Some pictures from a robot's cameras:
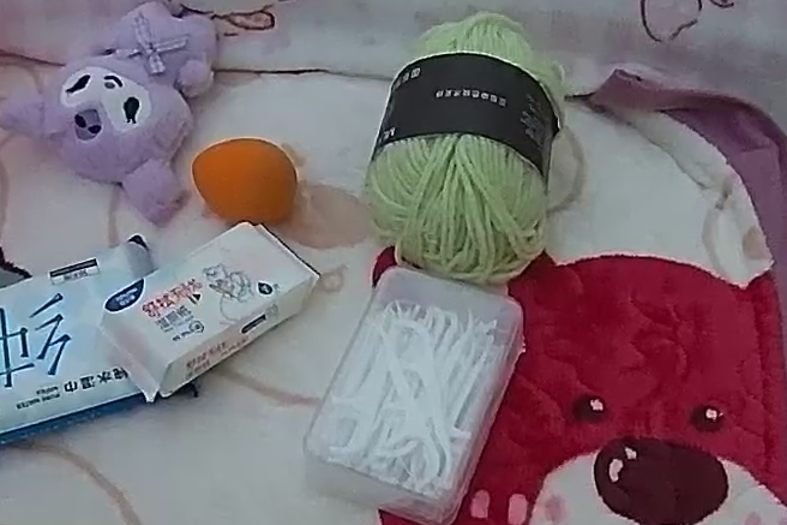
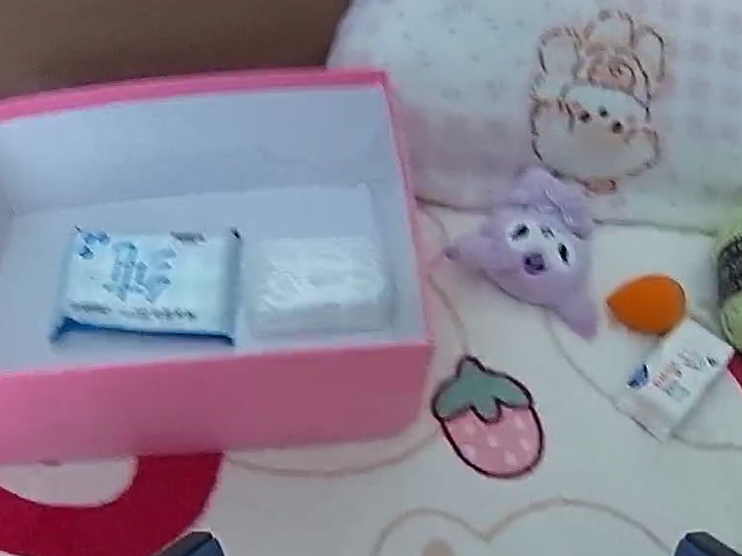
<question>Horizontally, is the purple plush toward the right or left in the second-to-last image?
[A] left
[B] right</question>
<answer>A</answer>
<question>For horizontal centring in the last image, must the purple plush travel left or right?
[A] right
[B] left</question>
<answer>B</answer>
